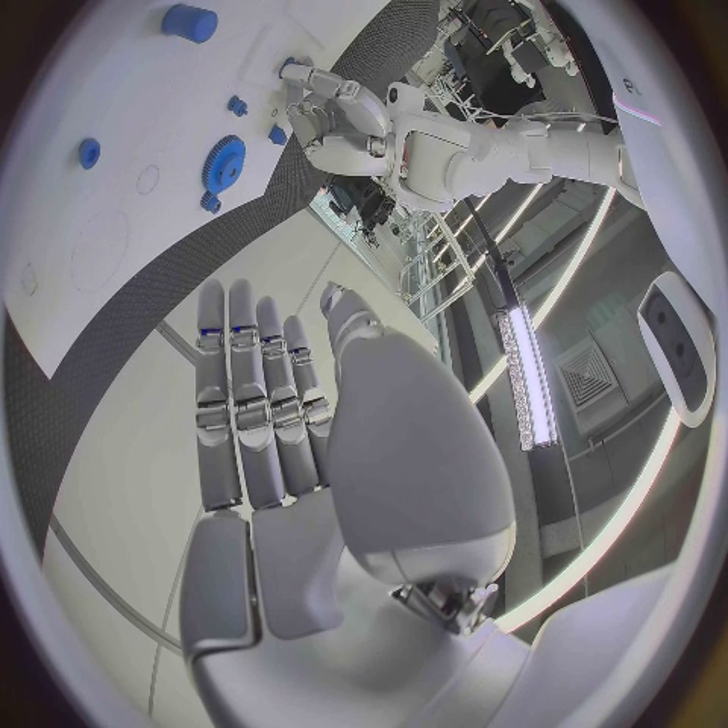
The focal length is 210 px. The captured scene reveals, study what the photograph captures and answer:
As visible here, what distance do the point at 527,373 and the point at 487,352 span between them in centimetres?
246.2

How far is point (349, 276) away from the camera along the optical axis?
4.506 ft

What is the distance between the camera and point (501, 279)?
0.61 m

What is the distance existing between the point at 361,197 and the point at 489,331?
2278 millimetres

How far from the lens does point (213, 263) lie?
343mm

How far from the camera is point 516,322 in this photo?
1.851 feet

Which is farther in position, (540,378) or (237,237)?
(540,378)

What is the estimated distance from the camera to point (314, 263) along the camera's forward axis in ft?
4.15

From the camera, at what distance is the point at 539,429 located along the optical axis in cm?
43.7

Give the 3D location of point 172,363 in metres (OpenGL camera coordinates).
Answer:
(-0.825, 0.003, -0.698)

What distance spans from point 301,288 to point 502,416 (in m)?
2.61

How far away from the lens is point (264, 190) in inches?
13.00

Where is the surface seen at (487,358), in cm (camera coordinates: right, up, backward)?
(183.7, 6.1, -255.8)

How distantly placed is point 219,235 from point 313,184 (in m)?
0.42

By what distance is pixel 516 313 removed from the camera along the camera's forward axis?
0.56m

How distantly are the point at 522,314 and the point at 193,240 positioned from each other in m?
0.86

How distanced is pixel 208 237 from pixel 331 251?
1.14 metres

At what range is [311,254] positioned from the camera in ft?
4.10

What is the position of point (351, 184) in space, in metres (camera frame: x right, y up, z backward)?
(-0.058, 1.412, -1.725)
